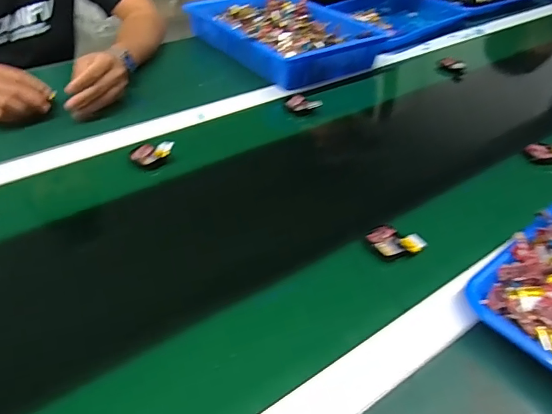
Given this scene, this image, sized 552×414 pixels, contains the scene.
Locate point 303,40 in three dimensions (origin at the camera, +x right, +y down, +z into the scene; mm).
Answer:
(52, -333, 877)

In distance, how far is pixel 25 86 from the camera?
0.59 m

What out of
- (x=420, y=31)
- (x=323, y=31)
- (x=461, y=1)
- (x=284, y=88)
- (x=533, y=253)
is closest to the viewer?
(x=533, y=253)

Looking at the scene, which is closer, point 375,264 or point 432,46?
point 375,264

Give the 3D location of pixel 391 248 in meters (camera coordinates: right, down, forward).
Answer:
(0.119, 0.043, 0.472)

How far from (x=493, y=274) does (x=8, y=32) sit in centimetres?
91.1

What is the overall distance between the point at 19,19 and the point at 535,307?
93.1 centimetres

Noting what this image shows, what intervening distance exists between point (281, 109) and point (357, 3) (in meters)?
0.63

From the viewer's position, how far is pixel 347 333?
0.40 metres

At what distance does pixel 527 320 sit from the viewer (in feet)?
1.29

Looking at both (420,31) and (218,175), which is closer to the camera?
(218,175)

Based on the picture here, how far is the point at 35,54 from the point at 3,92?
1.063 ft

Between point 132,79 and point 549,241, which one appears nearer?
point 549,241

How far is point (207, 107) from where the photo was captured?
2.261 ft

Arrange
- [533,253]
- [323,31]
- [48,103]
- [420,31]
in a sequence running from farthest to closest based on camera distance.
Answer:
[420,31], [323,31], [48,103], [533,253]

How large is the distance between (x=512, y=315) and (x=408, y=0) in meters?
1.02

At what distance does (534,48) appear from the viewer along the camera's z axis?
63.12 inches

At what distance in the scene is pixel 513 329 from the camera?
1.254 feet

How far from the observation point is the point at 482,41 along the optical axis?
181.9 cm

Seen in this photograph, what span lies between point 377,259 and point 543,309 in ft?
0.47

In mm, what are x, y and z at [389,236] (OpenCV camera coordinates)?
(120, 31, 486)

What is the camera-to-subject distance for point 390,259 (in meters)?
0.47

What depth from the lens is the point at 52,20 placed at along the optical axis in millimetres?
827
